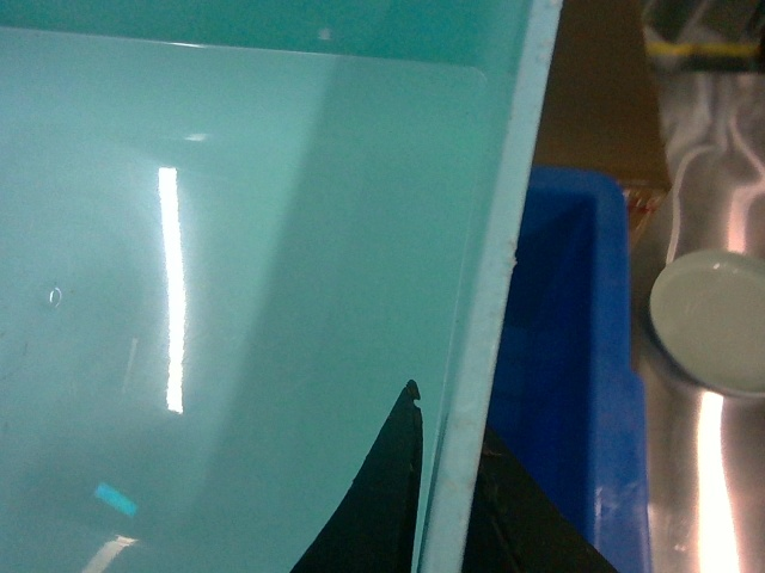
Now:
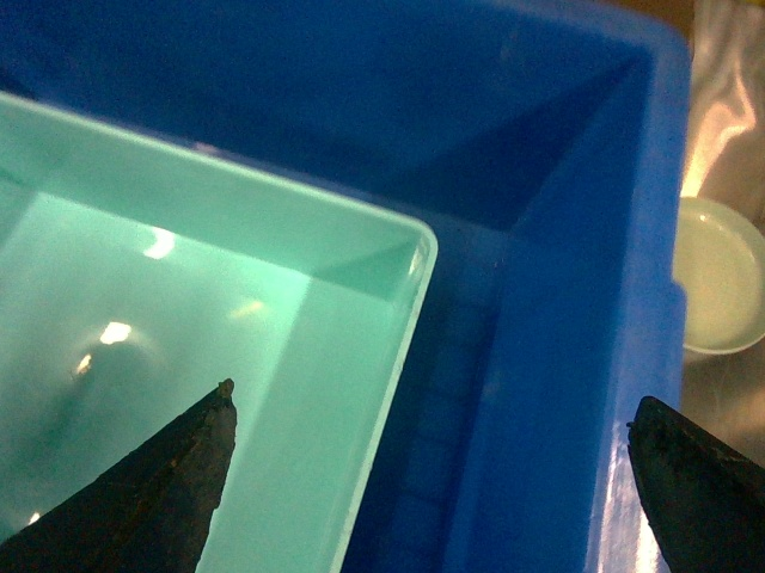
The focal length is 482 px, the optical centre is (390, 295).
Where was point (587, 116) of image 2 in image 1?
[562, 237]
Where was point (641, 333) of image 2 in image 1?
[609, 417]
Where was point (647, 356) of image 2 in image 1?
[615, 434]
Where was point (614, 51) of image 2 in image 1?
[568, 195]
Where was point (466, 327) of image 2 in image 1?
[505, 409]
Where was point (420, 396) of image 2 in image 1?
hidden
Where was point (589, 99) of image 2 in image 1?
[560, 226]
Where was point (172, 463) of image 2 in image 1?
on the gripper
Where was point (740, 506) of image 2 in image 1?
on the gripper
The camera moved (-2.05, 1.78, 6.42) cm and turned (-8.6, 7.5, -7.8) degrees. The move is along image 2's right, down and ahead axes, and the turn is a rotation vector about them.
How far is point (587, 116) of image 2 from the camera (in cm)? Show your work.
Same point in image 1: (562, 237)
Lens distortion: small
Corrected for the turn = (562, 237) rotated by (8.6, -7.5, 7.8) degrees = (508, 185)
Shift in x = 508 - 587 = -79 px
Pixels from centre = 508 - 390 = 118 px
Depth = (focal length * move right - pixels from centre * move ahead) / shift = (482 * (-2.05) - 118 * 6.42) / (-79) = (-988.1 - 757.56) / (-79) = -1745.66 / (-79) = 22.1 cm
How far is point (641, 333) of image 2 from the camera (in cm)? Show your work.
Same point in image 1: (609, 417)
Lens distortion: small
Corrected for the turn = (609, 417) rotated by (8.6, -7.5, 7.8) degrees = (520, 361)
Shift in x = 520 - 641 = -121 px
Pixels from centre = 520 - 390 = 130 px
Depth = (focal length * move right - pixels from centre * move ahead) / shift = (482 * (-2.05) - 130 * 6.42) / (-121) = (-988.1 - 834.6) / (-121) = -1822.7 / (-121) = 15.1 cm
